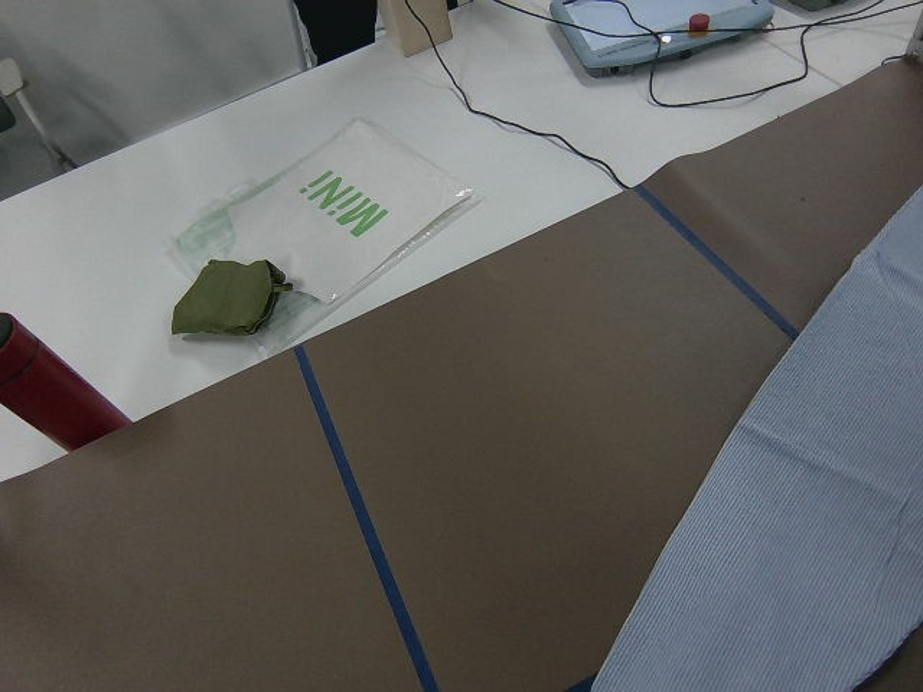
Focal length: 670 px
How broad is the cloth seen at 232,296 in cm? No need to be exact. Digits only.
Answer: 12
